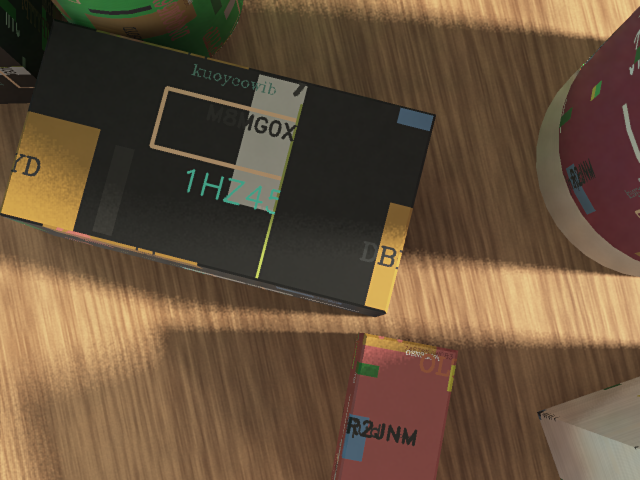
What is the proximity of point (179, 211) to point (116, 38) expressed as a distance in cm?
5.8

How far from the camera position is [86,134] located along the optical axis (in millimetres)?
342

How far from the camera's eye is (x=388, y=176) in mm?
341

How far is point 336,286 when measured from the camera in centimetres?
33.8

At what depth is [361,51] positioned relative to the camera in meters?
0.42

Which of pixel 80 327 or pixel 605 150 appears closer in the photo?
pixel 605 150

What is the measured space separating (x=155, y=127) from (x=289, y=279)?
0.205ft

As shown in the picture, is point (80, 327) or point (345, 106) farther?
point (80, 327)

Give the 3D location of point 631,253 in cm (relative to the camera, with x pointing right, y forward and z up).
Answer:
(10.3, 36.7, -0.4)

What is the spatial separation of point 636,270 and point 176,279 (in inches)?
6.56

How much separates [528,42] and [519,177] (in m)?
0.05

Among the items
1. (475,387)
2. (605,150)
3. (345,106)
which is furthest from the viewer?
(475,387)

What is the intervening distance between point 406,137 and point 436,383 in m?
0.08

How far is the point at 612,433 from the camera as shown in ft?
1.02

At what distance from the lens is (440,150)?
41.7cm

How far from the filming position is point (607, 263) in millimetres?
404

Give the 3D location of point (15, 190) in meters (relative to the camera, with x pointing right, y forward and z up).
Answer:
(-0.093, 0.341, 0.015)

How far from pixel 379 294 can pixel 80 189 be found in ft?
0.32

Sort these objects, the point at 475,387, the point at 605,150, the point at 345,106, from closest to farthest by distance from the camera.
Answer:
the point at 605,150 → the point at 345,106 → the point at 475,387

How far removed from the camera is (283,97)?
1.126 ft

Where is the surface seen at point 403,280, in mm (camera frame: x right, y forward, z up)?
(31, 412, -15)

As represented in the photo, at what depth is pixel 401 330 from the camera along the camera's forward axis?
411 mm

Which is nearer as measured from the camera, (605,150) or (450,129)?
(605,150)
